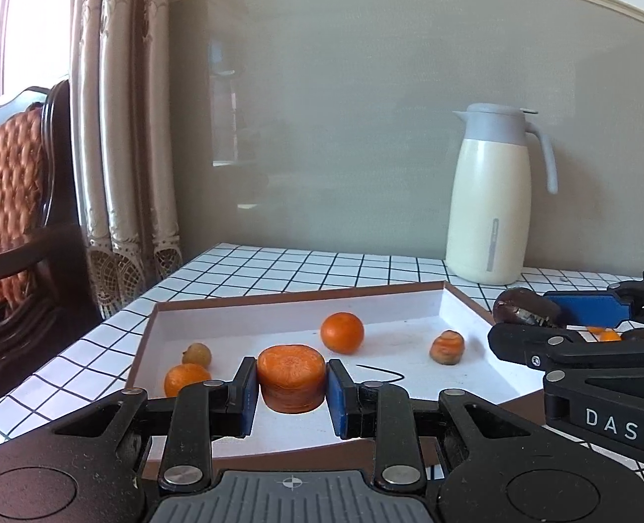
Camera-to-tangerine near 342,331 range?

about 34.8 cm

I'd like the distance from the camera to the white tray near 391,303.

about 42.3 cm

Give me the direct distance from the white tray near 391,303 to the tangerine near 342,331.

about 9.8 cm

How far is the orange carrot chunk near 292,377 from where the picture was taken?

about 13.4 cm

If you measured straight from pixel 368,171 to the orange carrot chunk near 292,377 with a ruler, what would you get?

about 57.3 cm

